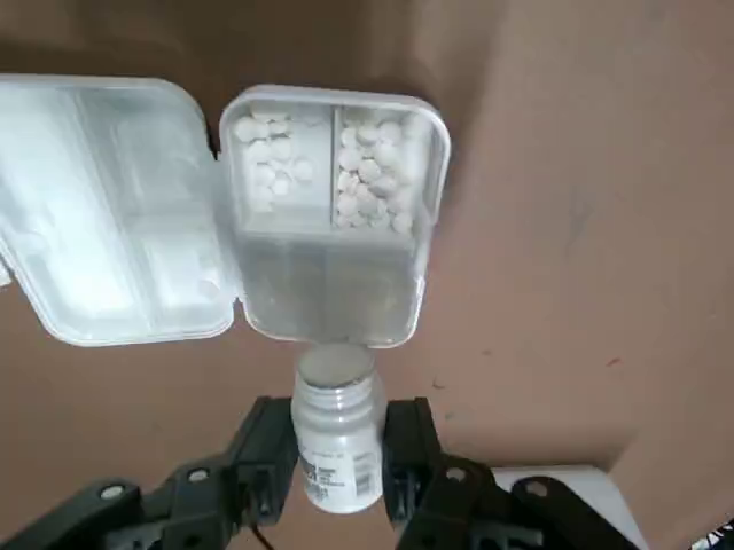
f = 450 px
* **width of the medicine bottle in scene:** 26 mm
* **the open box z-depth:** 184 mm
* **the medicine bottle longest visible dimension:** 53 mm
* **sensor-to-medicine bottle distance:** 121 mm
